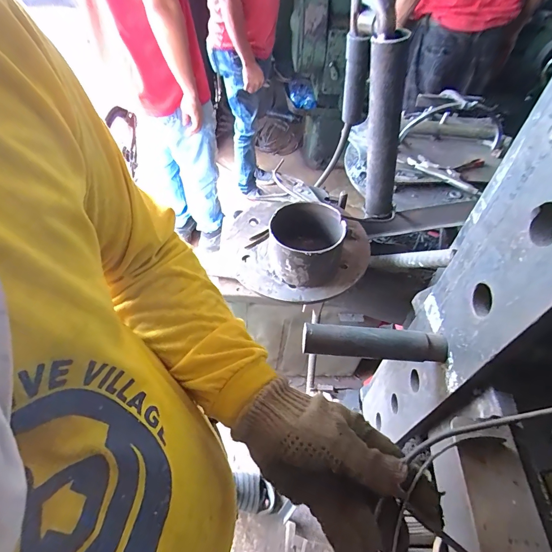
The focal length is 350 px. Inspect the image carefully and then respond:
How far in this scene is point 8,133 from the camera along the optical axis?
15.4 centimetres

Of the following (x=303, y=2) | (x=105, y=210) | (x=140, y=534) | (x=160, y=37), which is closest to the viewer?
(x=140, y=534)

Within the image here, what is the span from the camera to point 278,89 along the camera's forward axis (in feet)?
7.151

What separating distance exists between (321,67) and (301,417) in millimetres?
1891

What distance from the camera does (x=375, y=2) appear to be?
0.420 meters

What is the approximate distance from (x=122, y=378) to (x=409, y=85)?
1.367 meters

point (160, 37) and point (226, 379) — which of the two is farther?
point (160, 37)

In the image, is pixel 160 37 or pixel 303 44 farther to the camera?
pixel 303 44

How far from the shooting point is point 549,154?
0.251 m

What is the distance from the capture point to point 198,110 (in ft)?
3.712

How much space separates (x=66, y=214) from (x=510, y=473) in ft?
1.179

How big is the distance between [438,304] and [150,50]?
3.387 ft

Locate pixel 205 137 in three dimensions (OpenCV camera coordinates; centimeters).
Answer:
(-25.4, -50.3, 125.6)

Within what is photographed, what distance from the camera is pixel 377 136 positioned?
1.765ft

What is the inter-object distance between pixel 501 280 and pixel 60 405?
0.330 meters

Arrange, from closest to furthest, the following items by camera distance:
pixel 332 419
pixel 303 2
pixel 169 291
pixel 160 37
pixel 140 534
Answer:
1. pixel 140 534
2. pixel 332 419
3. pixel 169 291
4. pixel 160 37
5. pixel 303 2

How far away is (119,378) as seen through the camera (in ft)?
0.681

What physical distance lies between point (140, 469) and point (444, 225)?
0.612 m

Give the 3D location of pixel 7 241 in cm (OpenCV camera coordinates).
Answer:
(-11.1, -1.4, 14.4)

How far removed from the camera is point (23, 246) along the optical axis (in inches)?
5.94

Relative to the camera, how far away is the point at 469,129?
856 millimetres

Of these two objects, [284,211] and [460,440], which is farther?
[284,211]

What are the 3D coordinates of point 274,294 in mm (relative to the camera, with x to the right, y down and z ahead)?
(-2, 28, 528)
